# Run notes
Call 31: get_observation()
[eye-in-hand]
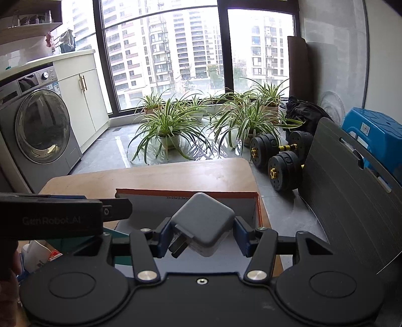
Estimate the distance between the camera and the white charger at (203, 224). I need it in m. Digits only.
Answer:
0.125
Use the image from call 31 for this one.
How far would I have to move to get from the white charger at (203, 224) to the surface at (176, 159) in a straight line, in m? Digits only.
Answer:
1.041
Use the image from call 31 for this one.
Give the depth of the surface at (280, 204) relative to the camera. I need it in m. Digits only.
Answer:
0.773
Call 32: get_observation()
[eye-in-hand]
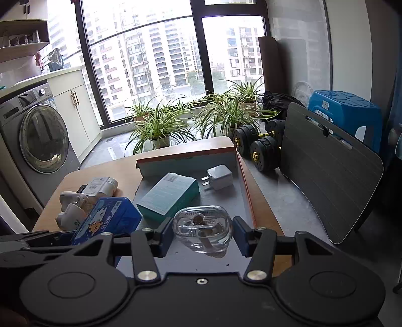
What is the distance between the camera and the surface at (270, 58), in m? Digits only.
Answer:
1.333
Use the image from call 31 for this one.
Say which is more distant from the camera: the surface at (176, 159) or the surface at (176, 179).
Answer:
surface at (176, 159)
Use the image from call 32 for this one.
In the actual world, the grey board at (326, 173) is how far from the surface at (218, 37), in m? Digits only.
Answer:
1.632
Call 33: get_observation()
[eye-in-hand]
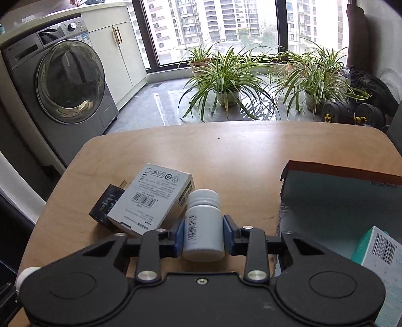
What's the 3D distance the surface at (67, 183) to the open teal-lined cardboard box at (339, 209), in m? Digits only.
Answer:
0.367
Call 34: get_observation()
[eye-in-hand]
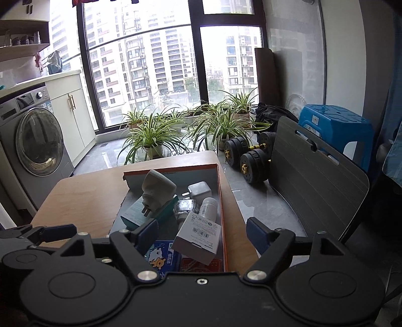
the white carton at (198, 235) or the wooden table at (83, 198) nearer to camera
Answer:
white carton
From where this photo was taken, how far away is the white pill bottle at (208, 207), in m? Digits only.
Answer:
0.320
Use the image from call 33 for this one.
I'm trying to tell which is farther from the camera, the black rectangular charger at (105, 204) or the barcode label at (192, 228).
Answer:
black rectangular charger
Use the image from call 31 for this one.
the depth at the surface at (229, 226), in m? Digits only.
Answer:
0.126
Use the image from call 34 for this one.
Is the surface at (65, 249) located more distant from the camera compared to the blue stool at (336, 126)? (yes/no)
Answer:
no
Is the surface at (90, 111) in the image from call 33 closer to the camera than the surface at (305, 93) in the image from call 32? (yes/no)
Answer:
yes
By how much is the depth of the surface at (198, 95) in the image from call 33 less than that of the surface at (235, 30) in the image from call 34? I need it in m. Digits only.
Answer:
0.514
